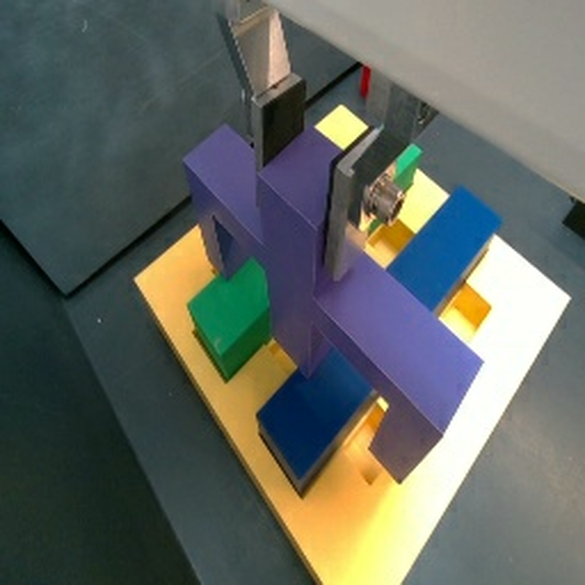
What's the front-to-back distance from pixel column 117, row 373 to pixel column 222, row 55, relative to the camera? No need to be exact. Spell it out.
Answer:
Seven centimetres.
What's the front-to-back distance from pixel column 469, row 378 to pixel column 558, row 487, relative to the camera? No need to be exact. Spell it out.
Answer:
Twelve centimetres.
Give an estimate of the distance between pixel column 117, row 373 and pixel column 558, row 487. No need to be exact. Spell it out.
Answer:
Thirty-four centimetres.
